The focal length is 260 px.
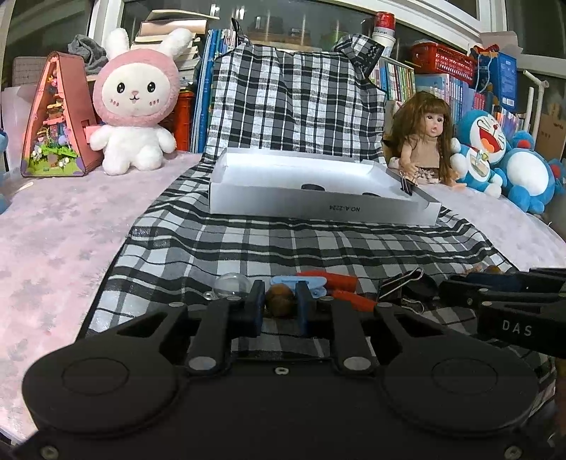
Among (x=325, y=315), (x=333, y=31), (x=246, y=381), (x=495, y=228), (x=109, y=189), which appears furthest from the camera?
(x=333, y=31)

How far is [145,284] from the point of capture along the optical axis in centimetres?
16.7

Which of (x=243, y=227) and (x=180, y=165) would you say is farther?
(x=180, y=165)

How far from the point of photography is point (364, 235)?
272 mm

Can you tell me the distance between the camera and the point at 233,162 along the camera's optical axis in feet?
1.579

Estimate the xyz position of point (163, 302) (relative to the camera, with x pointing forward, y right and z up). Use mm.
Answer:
(159, -79, -53)

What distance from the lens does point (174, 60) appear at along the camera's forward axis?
0.419 metres

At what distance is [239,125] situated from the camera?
1.664ft

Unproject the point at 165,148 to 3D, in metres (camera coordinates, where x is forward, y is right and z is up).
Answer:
(0.476, -0.230, 0.147)

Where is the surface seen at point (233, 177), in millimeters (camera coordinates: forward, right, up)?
(412, -76, 71)

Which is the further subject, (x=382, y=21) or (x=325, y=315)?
(x=382, y=21)

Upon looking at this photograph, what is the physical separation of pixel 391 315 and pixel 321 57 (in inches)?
24.16

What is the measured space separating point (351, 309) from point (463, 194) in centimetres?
61.1

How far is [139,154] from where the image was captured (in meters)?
0.424

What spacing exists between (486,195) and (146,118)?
31.72 inches

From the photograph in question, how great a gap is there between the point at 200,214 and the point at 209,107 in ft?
1.182

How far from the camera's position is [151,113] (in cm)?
40.6

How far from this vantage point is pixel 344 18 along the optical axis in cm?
70.8

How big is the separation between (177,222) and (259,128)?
0.339 meters

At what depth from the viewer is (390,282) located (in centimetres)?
19.2

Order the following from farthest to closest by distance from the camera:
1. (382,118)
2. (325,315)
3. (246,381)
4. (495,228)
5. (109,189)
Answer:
1. (382,118)
2. (495,228)
3. (109,189)
4. (325,315)
5. (246,381)

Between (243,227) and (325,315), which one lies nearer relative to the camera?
(325,315)

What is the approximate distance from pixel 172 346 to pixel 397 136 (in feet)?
2.141
